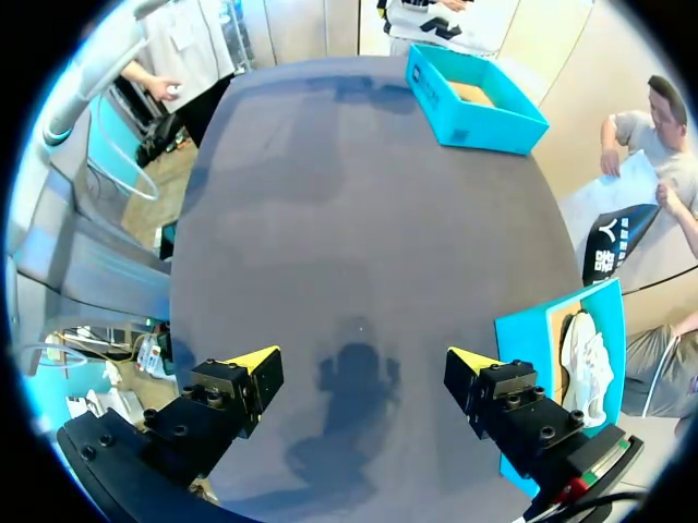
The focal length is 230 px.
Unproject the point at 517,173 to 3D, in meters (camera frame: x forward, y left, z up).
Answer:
(0.470, -0.403, 0.248)

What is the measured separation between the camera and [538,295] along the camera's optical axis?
38.5 cm

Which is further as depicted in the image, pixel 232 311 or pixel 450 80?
pixel 450 80

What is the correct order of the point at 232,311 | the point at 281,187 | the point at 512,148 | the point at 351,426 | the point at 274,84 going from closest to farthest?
the point at 351,426 → the point at 232,311 → the point at 281,187 → the point at 512,148 → the point at 274,84

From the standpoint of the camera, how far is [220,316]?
35.6cm

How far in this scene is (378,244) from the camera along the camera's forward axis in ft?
1.316

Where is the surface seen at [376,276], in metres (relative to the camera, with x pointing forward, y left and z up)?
(0.386, -0.021, -0.014)

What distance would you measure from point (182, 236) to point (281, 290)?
0.289 m

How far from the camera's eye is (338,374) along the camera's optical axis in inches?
13.42

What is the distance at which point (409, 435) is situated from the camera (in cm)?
31.3

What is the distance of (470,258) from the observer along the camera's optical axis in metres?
0.401

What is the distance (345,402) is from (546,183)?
29.10 inches

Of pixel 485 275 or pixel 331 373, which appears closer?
pixel 331 373

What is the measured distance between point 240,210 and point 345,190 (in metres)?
0.220

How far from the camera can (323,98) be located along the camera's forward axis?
516 millimetres

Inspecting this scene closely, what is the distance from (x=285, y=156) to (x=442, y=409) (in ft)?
1.967

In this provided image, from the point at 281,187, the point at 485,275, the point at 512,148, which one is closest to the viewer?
the point at 485,275

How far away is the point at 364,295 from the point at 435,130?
435 mm

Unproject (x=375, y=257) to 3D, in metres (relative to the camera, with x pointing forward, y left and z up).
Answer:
(0.395, -0.019, 0.018)

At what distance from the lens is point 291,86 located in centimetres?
54.1

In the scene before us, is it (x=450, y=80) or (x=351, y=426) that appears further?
(x=450, y=80)

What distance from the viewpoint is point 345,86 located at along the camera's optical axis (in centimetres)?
53.7

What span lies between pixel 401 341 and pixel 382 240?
0.178 meters
